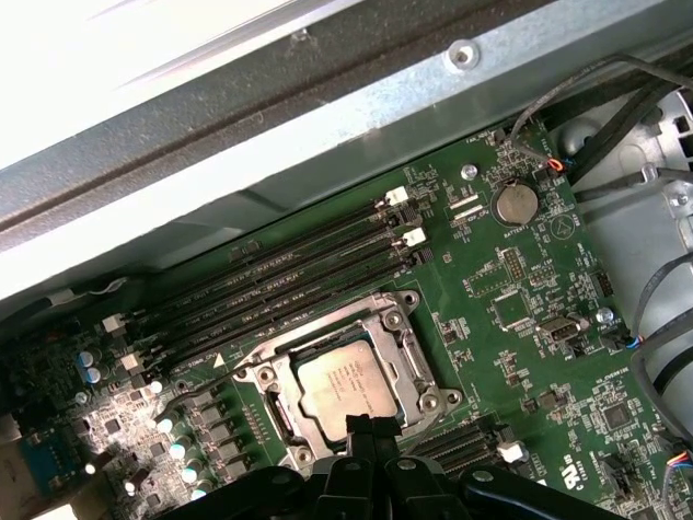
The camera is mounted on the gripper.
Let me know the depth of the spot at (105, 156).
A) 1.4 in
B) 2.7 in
B
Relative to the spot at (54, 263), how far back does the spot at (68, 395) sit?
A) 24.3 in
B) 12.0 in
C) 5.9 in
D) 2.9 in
C
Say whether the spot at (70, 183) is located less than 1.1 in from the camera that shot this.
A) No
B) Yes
A
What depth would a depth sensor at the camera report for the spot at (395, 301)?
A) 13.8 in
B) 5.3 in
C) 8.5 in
C
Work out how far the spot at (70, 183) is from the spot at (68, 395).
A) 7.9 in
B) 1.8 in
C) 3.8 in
A
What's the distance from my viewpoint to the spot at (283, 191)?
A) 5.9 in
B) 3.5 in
A
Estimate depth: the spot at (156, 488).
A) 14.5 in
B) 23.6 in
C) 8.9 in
C
